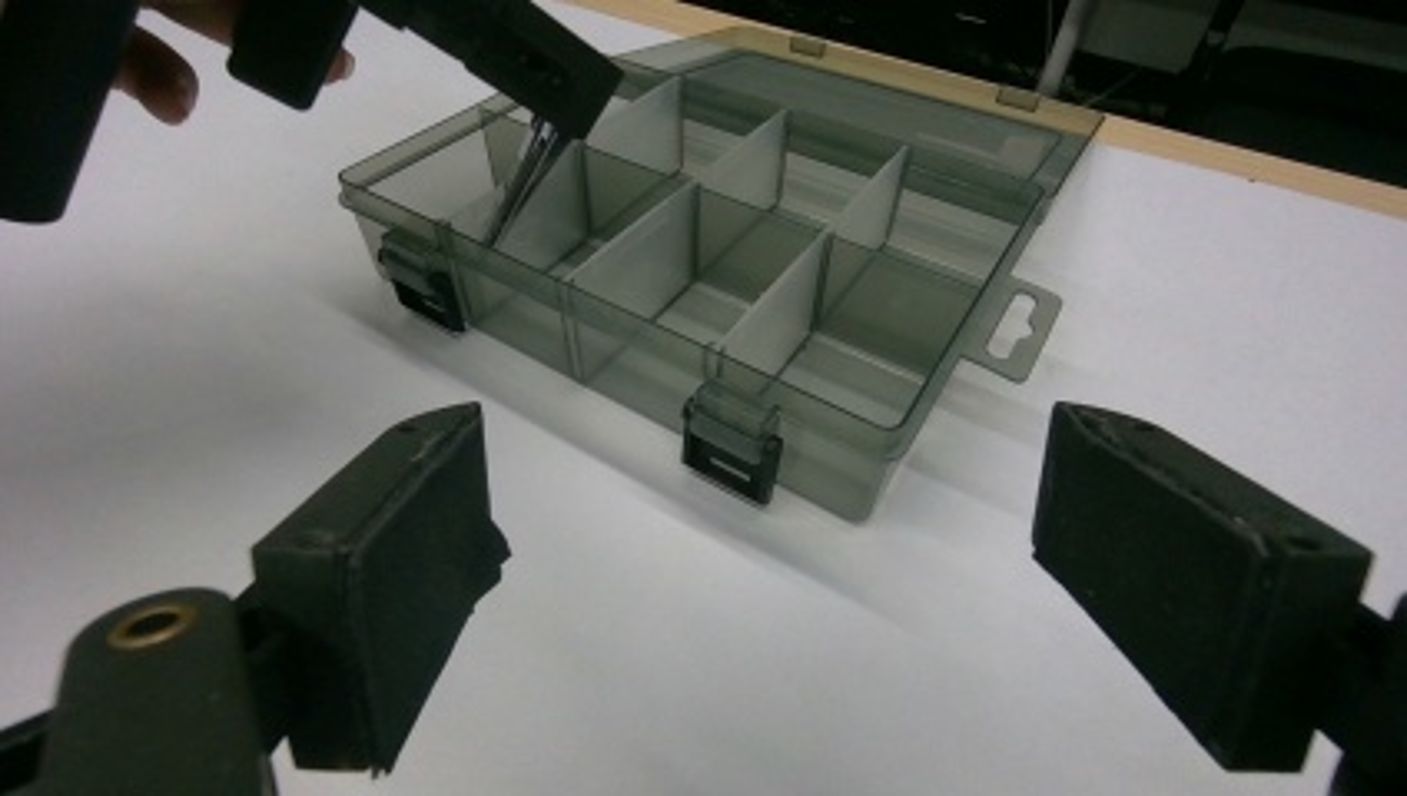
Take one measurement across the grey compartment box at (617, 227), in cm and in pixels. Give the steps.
Real size ≈ 22.2 cm
Edge pixels: (360, 162), (1048, 338)
Size in pixels = sqrt((1048 - 360)^2 + (338 - 162)^2) = 710 px
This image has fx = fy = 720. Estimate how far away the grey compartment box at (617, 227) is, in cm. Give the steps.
Distance = focal length * real size / size in pixels = 720 * 22.2 / 710 = 22.5 cm
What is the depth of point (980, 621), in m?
0.176
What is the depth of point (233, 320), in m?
0.245
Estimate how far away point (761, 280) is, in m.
0.243
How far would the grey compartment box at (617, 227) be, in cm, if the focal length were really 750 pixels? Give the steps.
Distance = focal length * real size / size in pixels = 750 * 22.2 / 710 = 23.5 cm
